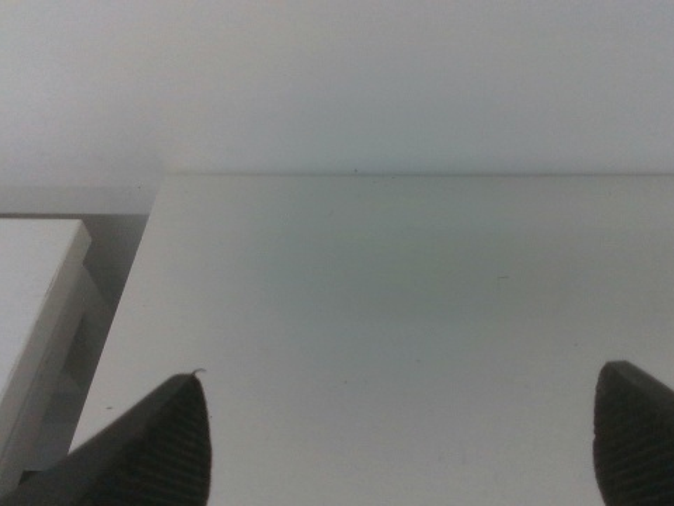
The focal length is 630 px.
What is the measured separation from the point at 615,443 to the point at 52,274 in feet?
1.692

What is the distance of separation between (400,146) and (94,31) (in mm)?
260

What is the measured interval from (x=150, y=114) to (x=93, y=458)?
507 mm

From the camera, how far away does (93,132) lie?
579mm

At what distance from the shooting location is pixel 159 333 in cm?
49.4

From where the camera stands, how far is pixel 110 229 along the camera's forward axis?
0.676 metres

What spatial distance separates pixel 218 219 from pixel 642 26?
38.0 centimetres

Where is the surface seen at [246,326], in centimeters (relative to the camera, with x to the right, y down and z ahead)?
(-6.9, 5.7, 49.4)

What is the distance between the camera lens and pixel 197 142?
0.579 metres

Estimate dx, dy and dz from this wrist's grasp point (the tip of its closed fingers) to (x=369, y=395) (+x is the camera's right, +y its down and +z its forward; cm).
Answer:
(1.1, 6.9, 32.6)

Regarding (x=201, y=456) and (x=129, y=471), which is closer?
(x=129, y=471)

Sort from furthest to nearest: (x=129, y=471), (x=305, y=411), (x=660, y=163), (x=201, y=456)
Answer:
1. (x=660, y=163)
2. (x=305, y=411)
3. (x=201, y=456)
4. (x=129, y=471)

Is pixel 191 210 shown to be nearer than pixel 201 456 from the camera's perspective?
No

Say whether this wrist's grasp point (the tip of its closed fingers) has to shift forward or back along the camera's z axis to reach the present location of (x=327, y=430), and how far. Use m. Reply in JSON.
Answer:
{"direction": "forward", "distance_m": 0.311}

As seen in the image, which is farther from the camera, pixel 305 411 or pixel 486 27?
pixel 486 27

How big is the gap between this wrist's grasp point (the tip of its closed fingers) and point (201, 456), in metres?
0.037

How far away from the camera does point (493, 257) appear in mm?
527

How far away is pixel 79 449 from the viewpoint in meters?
0.094

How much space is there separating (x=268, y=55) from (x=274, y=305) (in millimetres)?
197

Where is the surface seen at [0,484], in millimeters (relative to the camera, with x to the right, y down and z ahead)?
(-222, 153, 437)

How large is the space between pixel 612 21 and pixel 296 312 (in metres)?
0.325

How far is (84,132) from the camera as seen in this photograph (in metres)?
0.579

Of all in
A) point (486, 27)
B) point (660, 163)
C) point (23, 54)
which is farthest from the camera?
point (660, 163)

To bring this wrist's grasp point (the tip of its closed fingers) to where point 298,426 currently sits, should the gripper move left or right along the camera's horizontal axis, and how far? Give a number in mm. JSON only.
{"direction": "left", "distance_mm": 38}

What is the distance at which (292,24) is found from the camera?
1.594 ft

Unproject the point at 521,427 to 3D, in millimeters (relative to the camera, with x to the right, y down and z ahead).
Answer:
(123, 117, 418)

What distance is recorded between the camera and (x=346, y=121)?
549 millimetres
